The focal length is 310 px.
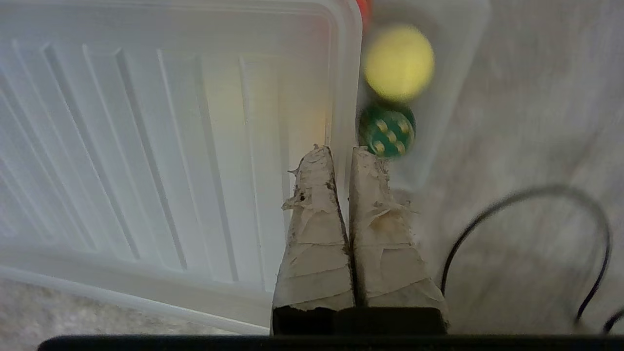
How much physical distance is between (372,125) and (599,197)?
0.366 meters

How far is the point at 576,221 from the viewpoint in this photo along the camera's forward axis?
447mm

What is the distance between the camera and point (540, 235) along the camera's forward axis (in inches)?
17.73

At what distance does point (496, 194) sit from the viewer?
42.0 cm

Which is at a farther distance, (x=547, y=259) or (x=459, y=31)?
(x=547, y=259)

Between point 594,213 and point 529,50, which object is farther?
point 594,213

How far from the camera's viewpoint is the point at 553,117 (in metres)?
0.387

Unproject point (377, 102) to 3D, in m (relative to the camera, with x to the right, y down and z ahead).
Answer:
(0.067, -0.079, 0.328)

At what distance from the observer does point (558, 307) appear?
0.502 metres

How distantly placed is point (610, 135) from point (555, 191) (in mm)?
93

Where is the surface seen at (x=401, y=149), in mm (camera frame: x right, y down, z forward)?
(93, -30, 332)

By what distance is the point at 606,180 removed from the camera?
0.427m

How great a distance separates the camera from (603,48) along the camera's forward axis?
362 millimetres

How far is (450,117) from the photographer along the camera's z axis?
14.79 inches

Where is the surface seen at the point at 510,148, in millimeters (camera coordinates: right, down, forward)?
(251, -38, 398)

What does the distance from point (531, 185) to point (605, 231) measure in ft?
0.513

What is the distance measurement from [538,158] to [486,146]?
78 mm

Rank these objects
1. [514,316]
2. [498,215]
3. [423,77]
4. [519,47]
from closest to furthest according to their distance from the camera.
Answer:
[423,77] → [519,47] → [498,215] → [514,316]

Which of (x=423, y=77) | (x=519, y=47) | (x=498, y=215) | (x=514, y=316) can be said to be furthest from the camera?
(x=514, y=316)

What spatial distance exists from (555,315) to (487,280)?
0.154 m

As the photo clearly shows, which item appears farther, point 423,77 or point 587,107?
point 587,107

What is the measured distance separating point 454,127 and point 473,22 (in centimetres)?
11.6

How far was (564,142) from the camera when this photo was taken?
401 millimetres
